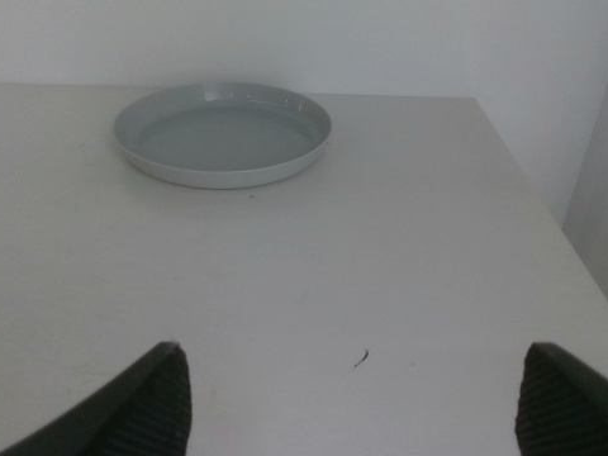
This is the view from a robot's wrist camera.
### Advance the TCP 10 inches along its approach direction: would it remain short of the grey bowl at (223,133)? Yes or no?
yes

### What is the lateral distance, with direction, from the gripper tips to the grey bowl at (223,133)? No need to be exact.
left 4 inches

